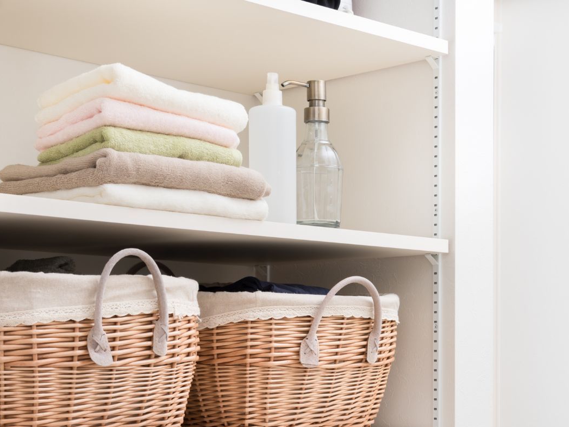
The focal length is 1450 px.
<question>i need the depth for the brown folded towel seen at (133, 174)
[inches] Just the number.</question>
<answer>68.1</answer>
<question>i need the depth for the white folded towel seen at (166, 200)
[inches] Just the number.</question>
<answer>69.6</answer>
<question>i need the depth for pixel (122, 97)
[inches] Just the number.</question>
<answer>69.0</answer>
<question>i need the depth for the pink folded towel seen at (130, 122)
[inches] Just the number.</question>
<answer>69.2</answer>
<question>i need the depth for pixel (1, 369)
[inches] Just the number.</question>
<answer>65.2</answer>
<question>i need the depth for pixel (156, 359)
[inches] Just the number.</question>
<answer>68.8</answer>
